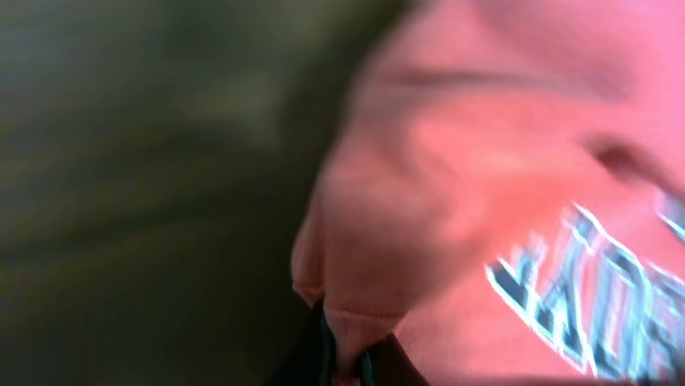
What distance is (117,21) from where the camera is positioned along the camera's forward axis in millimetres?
103

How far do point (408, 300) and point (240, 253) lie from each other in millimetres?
53

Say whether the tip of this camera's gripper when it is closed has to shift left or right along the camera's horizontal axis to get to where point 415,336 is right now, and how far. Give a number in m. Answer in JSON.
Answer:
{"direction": "right", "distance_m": 0.023}

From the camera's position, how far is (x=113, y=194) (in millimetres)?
96

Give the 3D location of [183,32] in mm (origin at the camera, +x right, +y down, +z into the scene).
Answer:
(-50, -50, 106)

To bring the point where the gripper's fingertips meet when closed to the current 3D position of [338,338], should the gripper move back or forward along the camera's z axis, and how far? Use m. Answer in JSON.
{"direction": "back", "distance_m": 0.022}

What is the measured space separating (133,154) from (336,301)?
7.1 centimetres

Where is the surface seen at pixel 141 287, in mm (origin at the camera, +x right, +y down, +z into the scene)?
(-55, 26, 94)

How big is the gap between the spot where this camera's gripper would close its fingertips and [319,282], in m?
0.012

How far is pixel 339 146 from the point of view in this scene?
0.368 feet

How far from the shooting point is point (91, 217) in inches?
3.69

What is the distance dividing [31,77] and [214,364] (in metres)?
0.094

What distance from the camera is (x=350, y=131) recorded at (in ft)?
0.375

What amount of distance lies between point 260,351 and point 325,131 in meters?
0.068

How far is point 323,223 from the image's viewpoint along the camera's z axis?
10.5cm

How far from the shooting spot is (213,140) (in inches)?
4.07

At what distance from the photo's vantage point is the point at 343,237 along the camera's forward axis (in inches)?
4.15

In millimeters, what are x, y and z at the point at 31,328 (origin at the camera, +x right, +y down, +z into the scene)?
(-80, 34, 88)

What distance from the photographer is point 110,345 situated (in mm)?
90

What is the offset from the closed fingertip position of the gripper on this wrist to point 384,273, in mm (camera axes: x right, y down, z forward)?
(13, -9, 12)

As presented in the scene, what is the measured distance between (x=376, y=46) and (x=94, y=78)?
0.291 feet

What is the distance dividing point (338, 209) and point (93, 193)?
69mm
